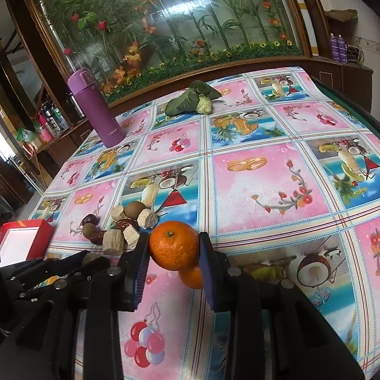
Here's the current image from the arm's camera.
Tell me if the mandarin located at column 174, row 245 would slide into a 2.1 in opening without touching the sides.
Yes.
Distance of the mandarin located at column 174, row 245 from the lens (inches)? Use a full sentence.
The camera's distance to the mandarin located at column 174, row 245 comes out to 4.0 in.
